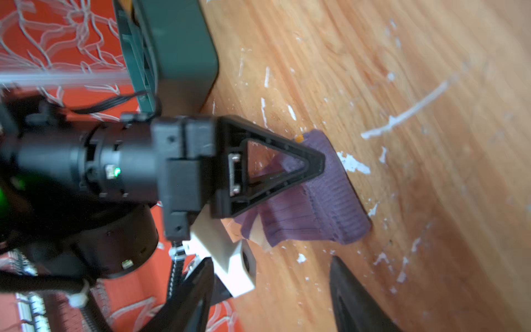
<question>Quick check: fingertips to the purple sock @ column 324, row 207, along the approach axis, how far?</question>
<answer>2.3 in</answer>
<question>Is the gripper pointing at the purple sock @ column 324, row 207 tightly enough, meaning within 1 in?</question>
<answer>no</answer>
